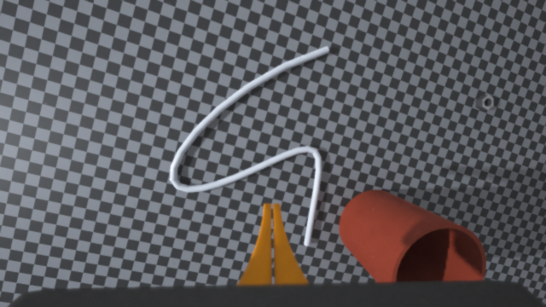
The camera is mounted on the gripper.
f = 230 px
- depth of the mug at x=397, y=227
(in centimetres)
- 16.5 cm
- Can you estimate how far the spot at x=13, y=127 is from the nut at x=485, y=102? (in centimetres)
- 42.2 cm
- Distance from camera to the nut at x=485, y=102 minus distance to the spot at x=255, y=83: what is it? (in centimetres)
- 4.0 cm
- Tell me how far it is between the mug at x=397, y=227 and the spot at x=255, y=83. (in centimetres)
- 15.5 cm
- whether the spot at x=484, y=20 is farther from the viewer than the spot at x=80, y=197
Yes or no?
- Yes
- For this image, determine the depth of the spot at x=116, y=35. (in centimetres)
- 18.2 cm
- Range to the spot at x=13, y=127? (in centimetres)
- 18.0 cm
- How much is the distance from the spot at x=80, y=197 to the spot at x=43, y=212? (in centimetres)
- 3.1 cm
